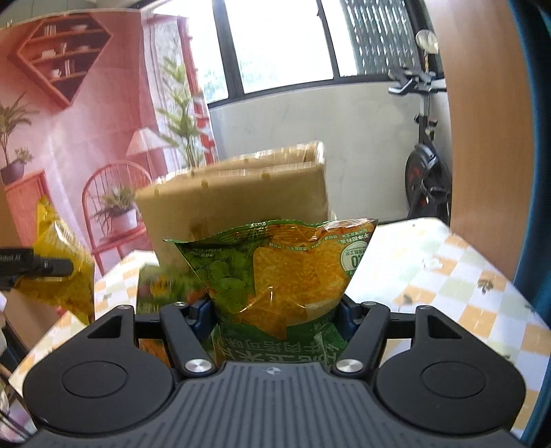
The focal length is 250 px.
[request] Estimate the camera's range to the spot near (427, 165). Use cm. Just the number.
[reply] 122.6
[request] Do you think the spot at pixel (88, 92) or the spot at pixel (441, 309) is closer to the camera?
[reply] spot at pixel (441, 309)
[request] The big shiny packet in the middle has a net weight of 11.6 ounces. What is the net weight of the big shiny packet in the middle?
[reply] 11.6 ounces
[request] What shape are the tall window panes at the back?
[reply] Rectangular
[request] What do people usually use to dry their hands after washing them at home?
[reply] A towel
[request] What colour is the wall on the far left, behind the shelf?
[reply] The wall is pink.
[request] Measure how far the spot near (427, 165) and the spot at pixel (174, 272) are from each other. Use cm. Just the number.
[reply] 140.8
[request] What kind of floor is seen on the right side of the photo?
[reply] It is a floor of pale tiles with some tan ones.
